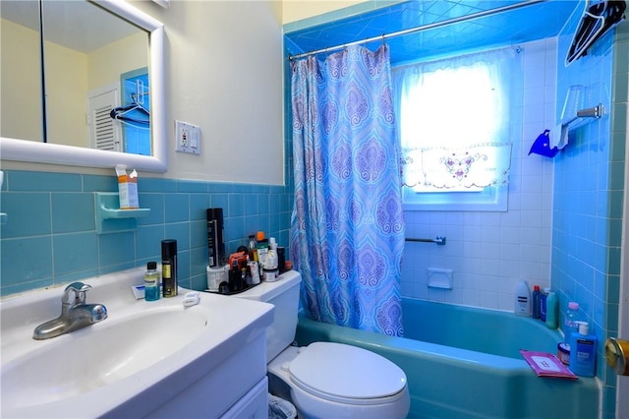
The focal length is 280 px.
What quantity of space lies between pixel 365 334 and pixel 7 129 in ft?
4.92

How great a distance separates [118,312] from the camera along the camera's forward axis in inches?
31.7

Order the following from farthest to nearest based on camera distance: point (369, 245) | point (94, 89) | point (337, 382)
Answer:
point (369, 245)
point (337, 382)
point (94, 89)

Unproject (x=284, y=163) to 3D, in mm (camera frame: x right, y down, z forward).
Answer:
(-187, -285, 1769)

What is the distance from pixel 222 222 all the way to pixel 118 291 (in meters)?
0.45

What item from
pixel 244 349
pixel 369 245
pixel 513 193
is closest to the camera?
pixel 244 349

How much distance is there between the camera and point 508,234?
1.84 metres

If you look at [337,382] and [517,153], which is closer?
[337,382]

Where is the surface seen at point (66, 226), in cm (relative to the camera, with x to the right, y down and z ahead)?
(-68, 5, 77)

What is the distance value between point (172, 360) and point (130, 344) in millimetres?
340

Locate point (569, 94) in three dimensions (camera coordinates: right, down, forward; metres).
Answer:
(1.29, -0.58, 1.44)

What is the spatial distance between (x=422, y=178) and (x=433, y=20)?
943 mm

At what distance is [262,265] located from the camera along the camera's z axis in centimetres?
129

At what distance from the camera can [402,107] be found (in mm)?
2057

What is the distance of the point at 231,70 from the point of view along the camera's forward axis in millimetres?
1344

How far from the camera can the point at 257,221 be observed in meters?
1.51

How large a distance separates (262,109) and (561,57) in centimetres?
176

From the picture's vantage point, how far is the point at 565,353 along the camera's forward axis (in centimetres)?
123

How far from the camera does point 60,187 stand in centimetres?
76

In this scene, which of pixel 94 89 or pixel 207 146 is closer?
pixel 94 89

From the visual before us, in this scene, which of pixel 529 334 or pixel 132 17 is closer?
pixel 132 17

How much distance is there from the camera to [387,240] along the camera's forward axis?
5.04ft

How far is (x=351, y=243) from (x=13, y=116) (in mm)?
1390
